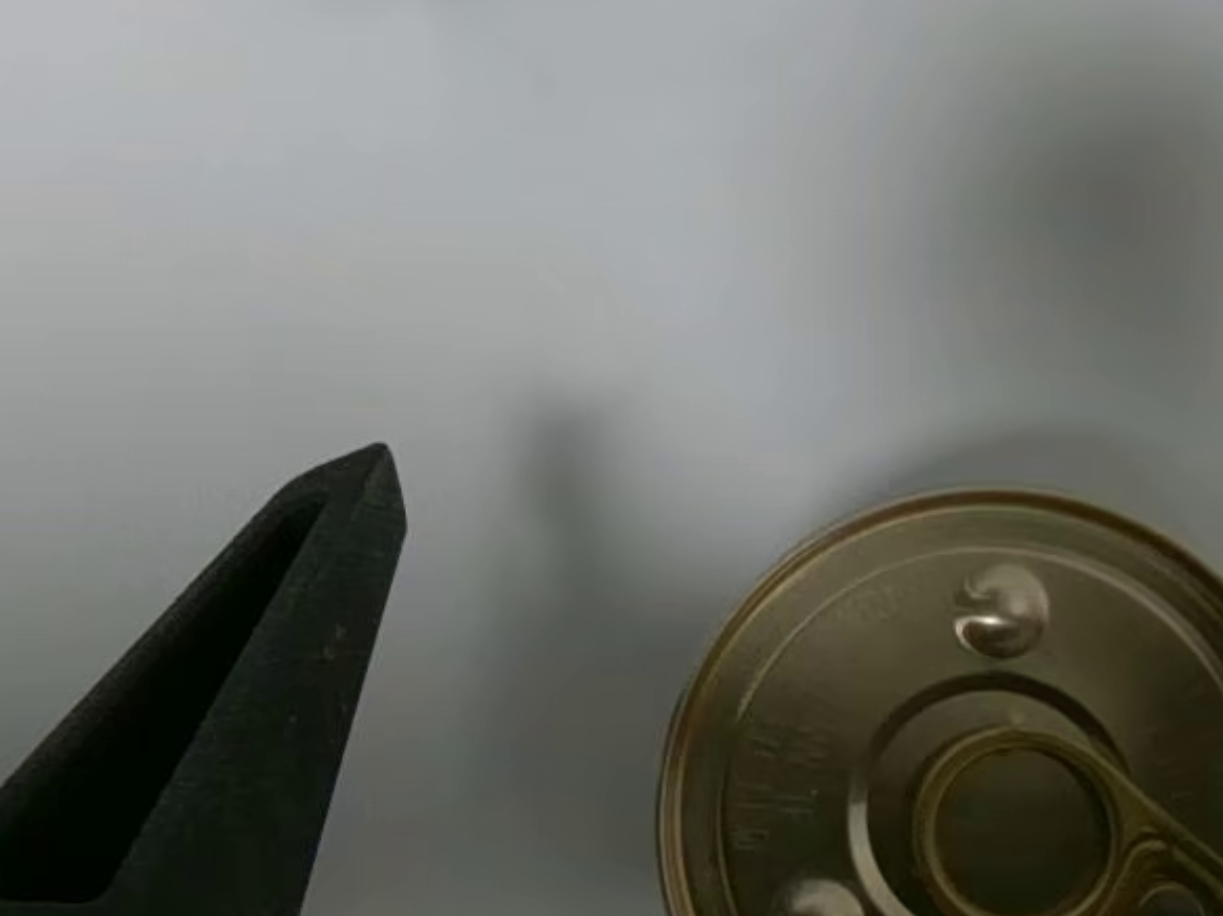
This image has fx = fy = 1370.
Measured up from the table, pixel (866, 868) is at 3.4 centimeters.
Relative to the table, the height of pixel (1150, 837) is 3.6 centimeters.
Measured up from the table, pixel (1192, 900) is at 3.6 centimeters.
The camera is 17.5 centimeters above the table.
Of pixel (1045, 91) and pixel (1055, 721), pixel (1055, 721) is higher.
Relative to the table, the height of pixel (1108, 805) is 3.5 centimeters.
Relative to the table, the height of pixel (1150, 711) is 3.5 centimeters.
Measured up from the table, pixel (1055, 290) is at 0.0 centimeters.
